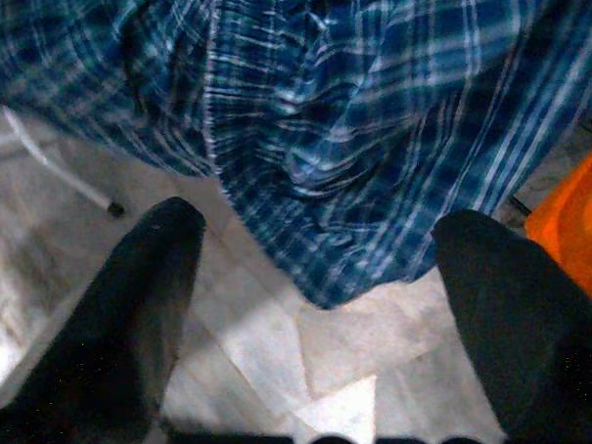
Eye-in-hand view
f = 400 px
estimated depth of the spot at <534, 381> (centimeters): 6.8
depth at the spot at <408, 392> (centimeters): 74.7
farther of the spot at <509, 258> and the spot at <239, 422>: spot at <239, 422>
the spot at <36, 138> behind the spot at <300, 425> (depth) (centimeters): 20.5
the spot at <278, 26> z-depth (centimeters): 13.4
